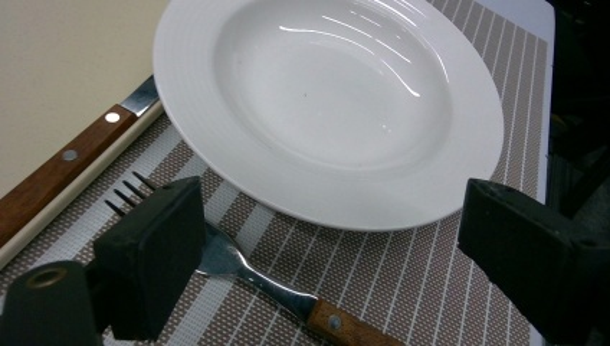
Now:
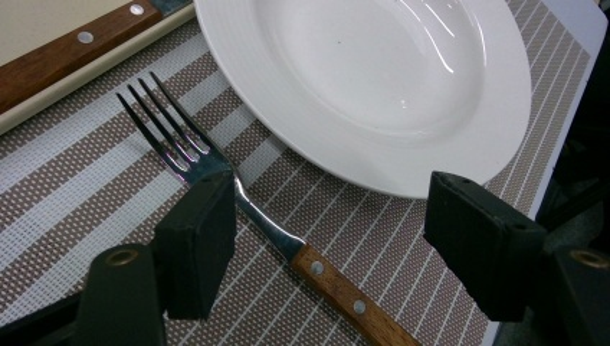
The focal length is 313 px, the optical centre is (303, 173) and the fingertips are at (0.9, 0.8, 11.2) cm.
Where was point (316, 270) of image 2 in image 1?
[334, 325]
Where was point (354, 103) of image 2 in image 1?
[334, 148]
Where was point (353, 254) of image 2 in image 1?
[368, 297]
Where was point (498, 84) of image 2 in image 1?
[465, 95]
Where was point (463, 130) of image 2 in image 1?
[445, 146]
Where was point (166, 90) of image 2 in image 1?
[149, 186]
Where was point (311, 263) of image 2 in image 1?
[327, 318]
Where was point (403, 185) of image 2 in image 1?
[399, 217]
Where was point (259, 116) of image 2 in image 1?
[241, 188]
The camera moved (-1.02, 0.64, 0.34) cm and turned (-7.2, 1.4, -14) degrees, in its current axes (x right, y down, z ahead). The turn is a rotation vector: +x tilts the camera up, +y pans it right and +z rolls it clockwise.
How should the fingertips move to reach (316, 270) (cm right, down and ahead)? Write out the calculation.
In image 1: (334, 325)
Lens distortion: small
With the camera's turn undone = (334, 325) rotated by (7.2, -1.4, 14) degrees = (294, 281)
Shift in x = 294 − 316 = -22 px
Pixels from centre = 294 − 303 = -9 px
Depth = (focal length × move right − pixels from centre × move ahead) ÷ shift = (313 × (-1.02) − (-9) × 0.34) ÷ (-22) = (-319.26 − (-3.06)) ÷ (-22) = -316.2 ÷ (-22) = 14.4 cm
Right of the camera = (x − centre x) × depth ÷ focal length = (316 − 303) × 14.4 ÷ 313 = 0.6 cm
Down from the camera = (y − centre y) × depth ÷ focal length = (270 − 173) × 14.4 ÷ 313 = 4.5 cm
Offset = (right, down, depth) − fingertips = (0.6, 4.5, 14.4) − (0.9, 0.8, 11.2) = (-0.3, 3.7, 3.2) cm
Between the fingers? no
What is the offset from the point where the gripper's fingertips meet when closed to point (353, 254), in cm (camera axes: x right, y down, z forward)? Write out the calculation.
In image 1: (368, 297)
Lens distortion: small
With the camera's turn undone = (368, 297) rotated by (7.2, -1.4, 14) degrees = (332, 264)
Shift in x = 332 − 353 = -21 px
Pixels from centre = 332 − 303 = 29 px
Depth = (focal length × move right − pixels from centre × move ahead) ÷ shift = (313 × (-1.02) − 29 × 0.34) ÷ (-21) = (-319.26 − 9.86) ÷ (-21) = -329.12 ÷ (-21) = 15.7 cm
Right of the camera = (x − centre x) × depth ÷ focal length = (353 − 303) × 15.7 ÷ 313 = 2.5 cm
Down from the camera = (y − centre y) × depth ÷ focal length = (254 − 173) × 15.7 ÷ 313 = 4.1 cm
Offset = (right, down, depth) − fingertips = (2.5, 4.1, 15.7) − (0.9, 0.8, 11.2) = (1.6, 3.3, 4.5) cm
Between the fingers? no
